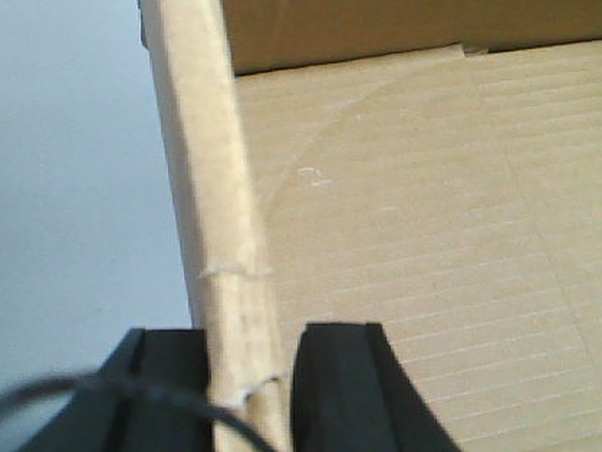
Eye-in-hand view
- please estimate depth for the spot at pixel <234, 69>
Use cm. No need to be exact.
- 34cm
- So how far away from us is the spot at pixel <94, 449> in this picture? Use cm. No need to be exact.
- 8cm
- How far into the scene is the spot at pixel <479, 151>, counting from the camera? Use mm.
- 349mm
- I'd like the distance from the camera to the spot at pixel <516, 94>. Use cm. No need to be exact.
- 37cm
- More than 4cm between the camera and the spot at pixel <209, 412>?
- Yes
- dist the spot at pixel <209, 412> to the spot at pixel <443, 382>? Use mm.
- 227mm
